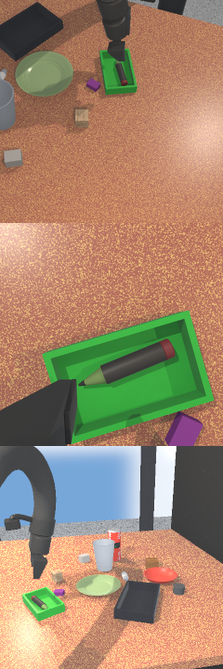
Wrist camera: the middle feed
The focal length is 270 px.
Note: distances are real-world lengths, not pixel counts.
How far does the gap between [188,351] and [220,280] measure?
0.076 meters

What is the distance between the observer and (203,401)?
23.1 cm

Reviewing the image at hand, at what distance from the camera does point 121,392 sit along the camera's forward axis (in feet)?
0.825

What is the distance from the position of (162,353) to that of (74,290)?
0.327 feet

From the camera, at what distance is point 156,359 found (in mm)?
233

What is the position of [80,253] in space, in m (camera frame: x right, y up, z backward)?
(-0.029, 0.076, -0.248)

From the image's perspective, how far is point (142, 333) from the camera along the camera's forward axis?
0.820ft

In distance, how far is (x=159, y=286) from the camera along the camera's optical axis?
0.252m

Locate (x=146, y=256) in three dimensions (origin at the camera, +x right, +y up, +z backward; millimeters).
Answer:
(33, 74, -251)

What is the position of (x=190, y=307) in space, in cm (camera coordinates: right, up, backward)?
(7.5, 2.6, -25.4)

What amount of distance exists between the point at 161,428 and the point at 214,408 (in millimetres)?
55

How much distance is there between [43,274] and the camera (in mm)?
248

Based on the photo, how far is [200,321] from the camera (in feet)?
0.836

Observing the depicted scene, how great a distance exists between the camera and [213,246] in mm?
252

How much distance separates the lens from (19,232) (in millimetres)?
246
